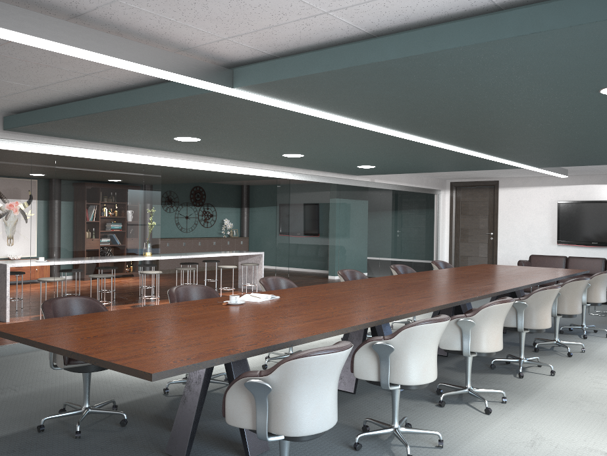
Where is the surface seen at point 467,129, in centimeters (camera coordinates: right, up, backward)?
(133, 80, -474)

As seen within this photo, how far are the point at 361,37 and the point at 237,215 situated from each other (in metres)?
13.2

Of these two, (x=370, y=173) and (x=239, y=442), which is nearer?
(x=239, y=442)

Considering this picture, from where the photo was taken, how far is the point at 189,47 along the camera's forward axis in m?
3.14

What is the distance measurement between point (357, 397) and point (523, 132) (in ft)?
8.41

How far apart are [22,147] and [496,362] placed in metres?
4.82

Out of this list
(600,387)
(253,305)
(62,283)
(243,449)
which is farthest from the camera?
(62,283)

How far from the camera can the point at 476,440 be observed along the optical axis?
3.42 m

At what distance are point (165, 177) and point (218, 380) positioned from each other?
23.2ft

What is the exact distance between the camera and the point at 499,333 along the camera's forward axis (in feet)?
13.1

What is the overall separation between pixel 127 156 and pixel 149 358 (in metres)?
4.36

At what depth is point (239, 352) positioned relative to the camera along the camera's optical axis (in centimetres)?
247

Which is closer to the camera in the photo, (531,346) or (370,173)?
(531,346)

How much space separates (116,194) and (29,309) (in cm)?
146

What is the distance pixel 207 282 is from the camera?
11.8m

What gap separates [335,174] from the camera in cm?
922

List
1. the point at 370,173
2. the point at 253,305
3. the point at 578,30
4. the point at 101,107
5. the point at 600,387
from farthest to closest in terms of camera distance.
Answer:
1. the point at 370,173
2. the point at 600,387
3. the point at 101,107
4. the point at 253,305
5. the point at 578,30

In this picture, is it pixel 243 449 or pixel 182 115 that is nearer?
pixel 243 449

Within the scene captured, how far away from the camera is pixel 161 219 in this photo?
13.9 meters

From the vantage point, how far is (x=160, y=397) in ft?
13.6

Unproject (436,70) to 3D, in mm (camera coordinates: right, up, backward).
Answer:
(666, 788, -2931)

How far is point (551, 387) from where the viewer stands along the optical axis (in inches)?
180

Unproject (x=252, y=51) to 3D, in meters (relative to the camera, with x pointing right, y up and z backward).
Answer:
(-0.28, 0.97, -3.20)
